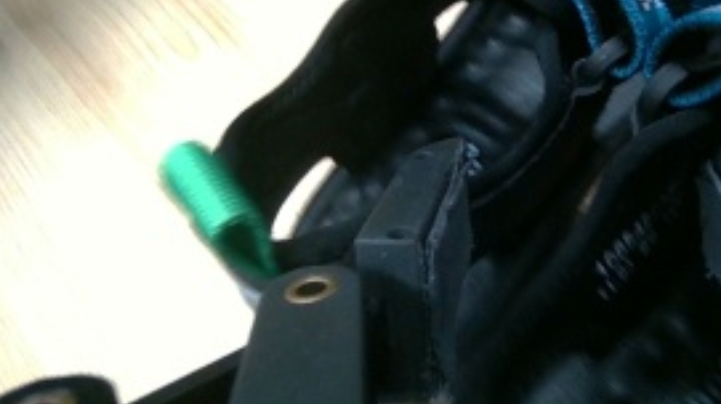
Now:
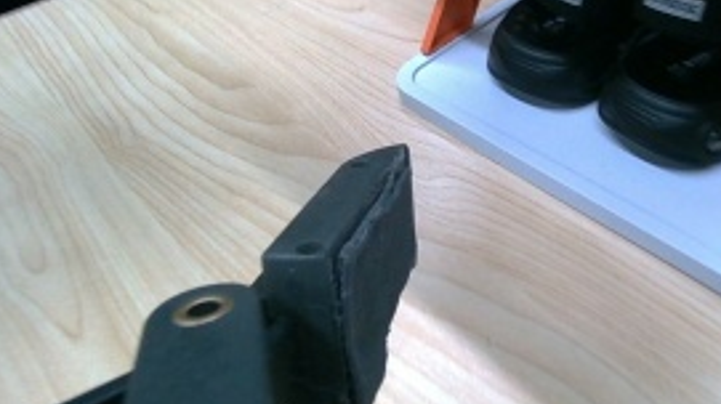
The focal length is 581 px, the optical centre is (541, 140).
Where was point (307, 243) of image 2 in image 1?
on the gripper
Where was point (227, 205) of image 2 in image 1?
out of view
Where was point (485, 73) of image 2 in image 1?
out of view
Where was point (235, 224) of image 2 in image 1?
out of view
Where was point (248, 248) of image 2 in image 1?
hidden
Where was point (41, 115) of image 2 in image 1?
out of view
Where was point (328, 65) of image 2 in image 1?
out of view
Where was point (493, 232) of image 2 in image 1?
out of view
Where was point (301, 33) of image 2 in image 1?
out of view
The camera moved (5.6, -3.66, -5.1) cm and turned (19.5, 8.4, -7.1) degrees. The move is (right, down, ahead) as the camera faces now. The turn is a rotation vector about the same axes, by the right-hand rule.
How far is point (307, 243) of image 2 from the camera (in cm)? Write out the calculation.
Match in image 1: it moves with the camera, so can't triangulate
Estimated depth ≈ 6.8 cm
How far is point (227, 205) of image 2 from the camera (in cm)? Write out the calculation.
Match in image 1: out of view, so can't triangulate
Estimated depth ≈ 28.5 cm
